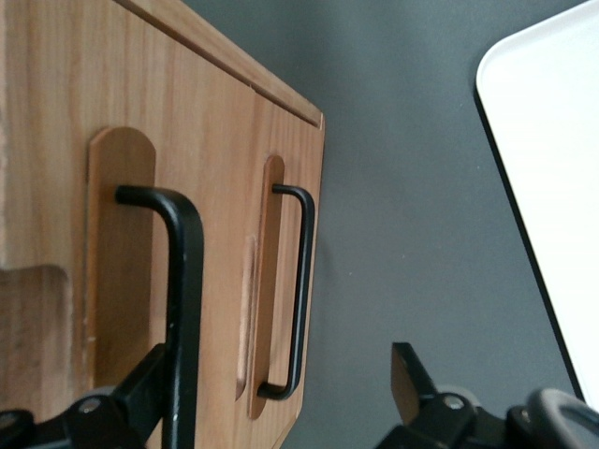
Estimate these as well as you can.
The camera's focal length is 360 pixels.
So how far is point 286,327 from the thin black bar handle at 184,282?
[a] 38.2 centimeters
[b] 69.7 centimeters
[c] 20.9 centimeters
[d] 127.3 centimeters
c
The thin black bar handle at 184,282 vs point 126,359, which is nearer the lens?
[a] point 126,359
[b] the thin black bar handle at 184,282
b
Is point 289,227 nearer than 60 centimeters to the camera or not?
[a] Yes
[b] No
a
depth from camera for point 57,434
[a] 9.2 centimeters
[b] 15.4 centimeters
a
